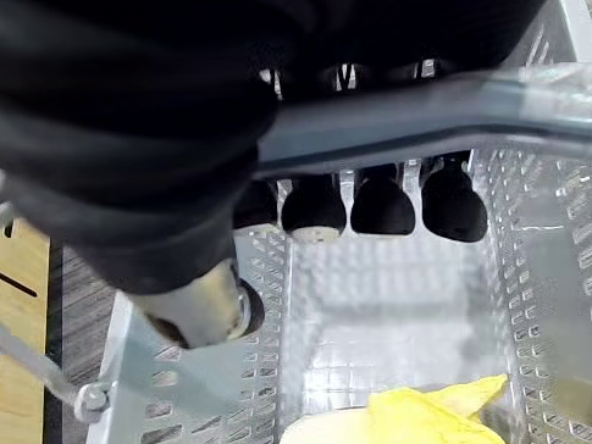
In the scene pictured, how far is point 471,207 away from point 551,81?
0.054 metres

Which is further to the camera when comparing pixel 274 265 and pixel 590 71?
pixel 274 265

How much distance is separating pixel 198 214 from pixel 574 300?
19.1 cm

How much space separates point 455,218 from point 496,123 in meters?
0.051

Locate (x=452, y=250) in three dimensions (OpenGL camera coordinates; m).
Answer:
(0.153, -0.028, -0.353)

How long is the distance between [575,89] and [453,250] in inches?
12.42

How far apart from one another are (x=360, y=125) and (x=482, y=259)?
1.058 ft

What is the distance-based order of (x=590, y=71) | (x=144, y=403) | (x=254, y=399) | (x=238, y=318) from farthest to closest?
(x=254, y=399) → (x=144, y=403) → (x=238, y=318) → (x=590, y=71)

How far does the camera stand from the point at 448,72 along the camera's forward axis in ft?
0.223

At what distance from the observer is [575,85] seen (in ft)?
0.198

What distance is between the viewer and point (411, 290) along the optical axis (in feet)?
1.144

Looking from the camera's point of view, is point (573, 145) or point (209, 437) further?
point (209, 437)

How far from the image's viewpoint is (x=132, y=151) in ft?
0.163

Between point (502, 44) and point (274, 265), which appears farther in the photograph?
point (274, 265)

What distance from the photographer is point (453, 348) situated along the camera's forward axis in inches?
12.72

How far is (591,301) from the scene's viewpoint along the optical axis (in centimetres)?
15.5

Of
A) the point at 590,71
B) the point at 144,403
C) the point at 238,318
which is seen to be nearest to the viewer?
the point at 590,71

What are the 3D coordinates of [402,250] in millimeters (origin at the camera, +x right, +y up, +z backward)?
(107, -29, -364)

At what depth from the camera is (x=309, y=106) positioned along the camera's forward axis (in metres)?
0.069

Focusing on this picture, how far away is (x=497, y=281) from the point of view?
32.5 cm

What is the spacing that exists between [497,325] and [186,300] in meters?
0.322

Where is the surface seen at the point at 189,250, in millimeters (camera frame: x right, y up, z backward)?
(-18, -5, -65)

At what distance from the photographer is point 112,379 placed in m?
0.169
